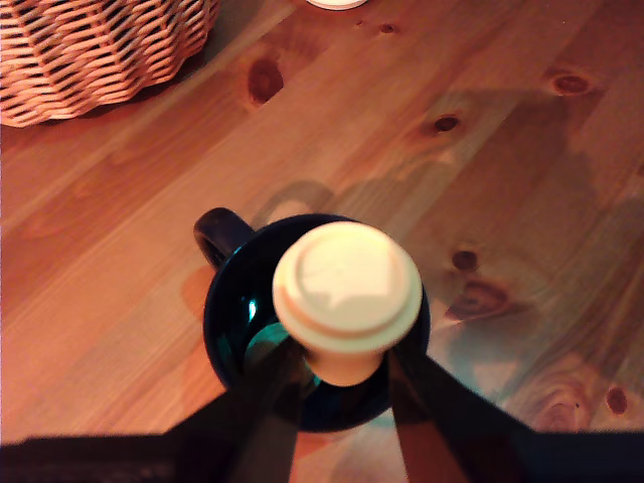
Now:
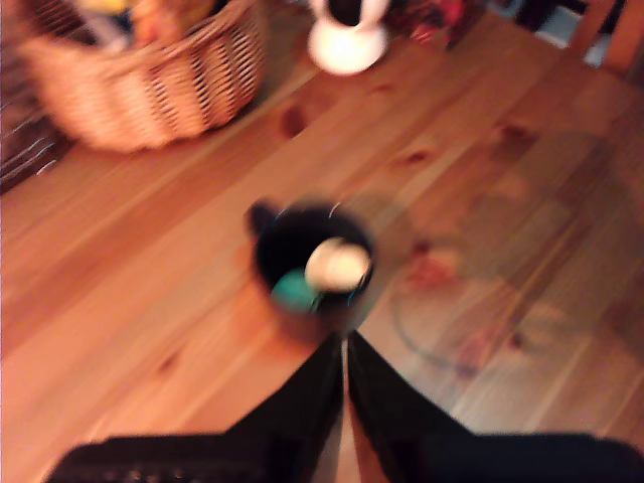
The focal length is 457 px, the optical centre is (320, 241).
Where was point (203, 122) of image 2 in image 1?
[127, 84]
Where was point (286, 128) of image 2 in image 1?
[255, 88]
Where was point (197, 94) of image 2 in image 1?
[111, 34]
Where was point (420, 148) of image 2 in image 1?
[447, 111]
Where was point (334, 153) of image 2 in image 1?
[327, 123]
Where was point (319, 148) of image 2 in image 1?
[305, 116]
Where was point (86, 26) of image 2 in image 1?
out of view
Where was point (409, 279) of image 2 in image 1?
[451, 308]
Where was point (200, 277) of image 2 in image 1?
[134, 324]
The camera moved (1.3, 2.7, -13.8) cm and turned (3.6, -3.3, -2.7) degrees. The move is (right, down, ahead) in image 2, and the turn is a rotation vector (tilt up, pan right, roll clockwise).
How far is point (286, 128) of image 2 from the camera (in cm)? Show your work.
Match in image 1: (255, 88)
Lens distortion: small
With the camera's turn undone = (255, 88) rotated by (-3.6, 3.3, 2.7) degrees = (289, 118)
Shift in y = 118 - 128 = -10 px
Pixels from centre = 118 - 241 = -123 px
Depth = (focal length · move down - pixels from centre · move ahead) / shift = (457 · 2.7 - (-123) · (-13.8)) / (-10) = (1233.9 - 1697.4) / (-10) = -463.5 / (-10) = 46.4 cm
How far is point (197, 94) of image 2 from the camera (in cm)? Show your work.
Match in image 1: (111, 34)
Lens distortion: small
With the camera's turn undone = (111, 34) rotated by (-3.6, 3.3, 2.7) degrees = (156, 64)
Shift in x = 156 - 197 = -41 px
Pixels from centre = 156 - 320 = -164 px
Depth = (focal length · move right - pixels from centre · move ahead) / shift = (457 · 1.3 - (-164) · (-13.8)) / (-41) = (594.1 - 2263.2) / (-41) = -1669.1 / (-41) = 40.7 cm
